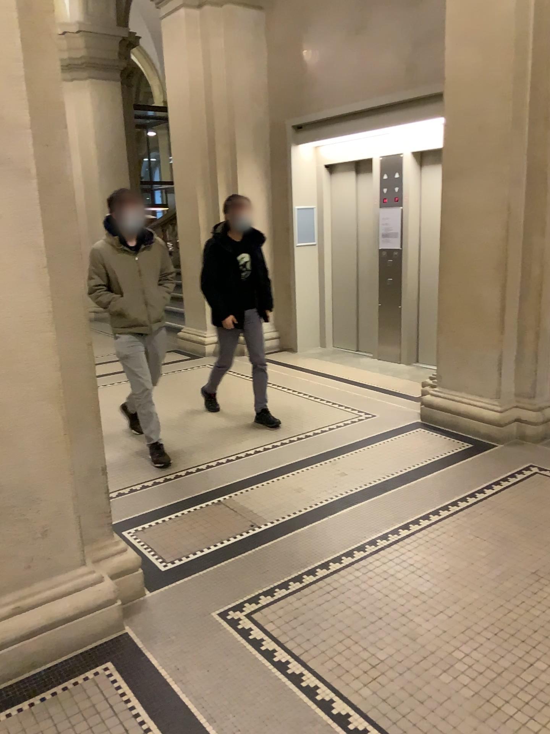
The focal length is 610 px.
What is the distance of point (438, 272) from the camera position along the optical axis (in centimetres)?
459

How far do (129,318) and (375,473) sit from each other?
75.6 inches

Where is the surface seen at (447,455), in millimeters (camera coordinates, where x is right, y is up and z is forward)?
(1155, -646, 4059)

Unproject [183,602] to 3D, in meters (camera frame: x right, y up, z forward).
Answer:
(-0.39, -1.05, 2.62)

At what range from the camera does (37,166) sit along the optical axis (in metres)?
2.11

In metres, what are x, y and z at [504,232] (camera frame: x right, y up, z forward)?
(1.56, 0.86, 4.12)

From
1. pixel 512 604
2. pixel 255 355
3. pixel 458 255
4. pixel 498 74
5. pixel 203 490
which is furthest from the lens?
pixel 255 355

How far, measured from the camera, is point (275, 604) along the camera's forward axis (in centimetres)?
258

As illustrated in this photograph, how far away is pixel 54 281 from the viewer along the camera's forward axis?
7.38 ft

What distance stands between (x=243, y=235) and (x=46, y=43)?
2.64 m

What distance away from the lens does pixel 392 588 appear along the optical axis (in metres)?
2.66

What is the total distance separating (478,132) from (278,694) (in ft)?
11.9

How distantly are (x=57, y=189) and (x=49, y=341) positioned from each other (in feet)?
1.85

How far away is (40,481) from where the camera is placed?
2.27m

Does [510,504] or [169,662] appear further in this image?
[510,504]

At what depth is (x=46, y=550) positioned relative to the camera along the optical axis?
7.60 feet

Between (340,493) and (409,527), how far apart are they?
548 mm

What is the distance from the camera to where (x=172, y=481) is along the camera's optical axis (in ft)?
12.6

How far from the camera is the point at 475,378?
14.8 feet

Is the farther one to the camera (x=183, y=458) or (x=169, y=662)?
(x=183, y=458)

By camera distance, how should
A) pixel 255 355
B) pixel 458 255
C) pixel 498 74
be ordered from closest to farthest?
pixel 498 74 < pixel 458 255 < pixel 255 355

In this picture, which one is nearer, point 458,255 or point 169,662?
point 169,662

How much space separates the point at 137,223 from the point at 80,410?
1.98 meters
